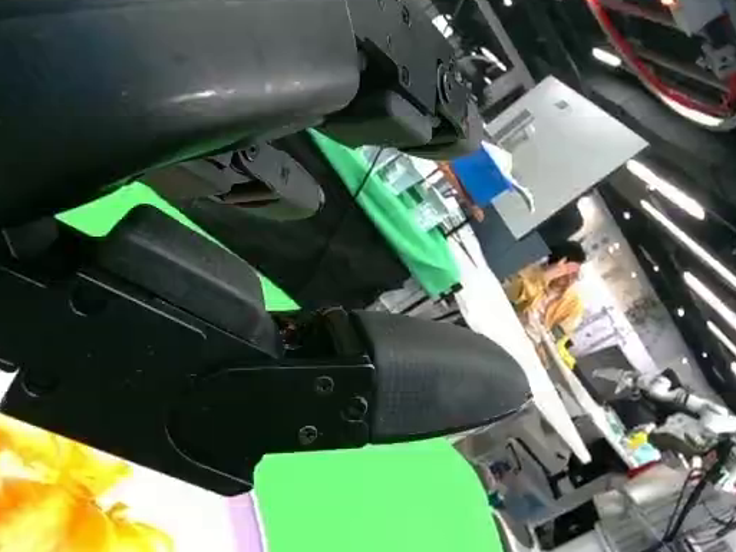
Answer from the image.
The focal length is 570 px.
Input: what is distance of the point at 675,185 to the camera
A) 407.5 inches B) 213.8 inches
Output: B
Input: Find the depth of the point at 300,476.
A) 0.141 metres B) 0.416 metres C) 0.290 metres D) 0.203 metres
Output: B
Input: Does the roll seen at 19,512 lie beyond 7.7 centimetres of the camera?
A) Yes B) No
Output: A
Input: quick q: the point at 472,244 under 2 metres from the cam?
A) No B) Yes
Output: B
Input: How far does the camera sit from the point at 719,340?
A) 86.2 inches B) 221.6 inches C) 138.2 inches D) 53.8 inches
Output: B
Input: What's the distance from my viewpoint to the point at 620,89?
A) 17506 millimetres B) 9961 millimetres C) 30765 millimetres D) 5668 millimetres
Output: D
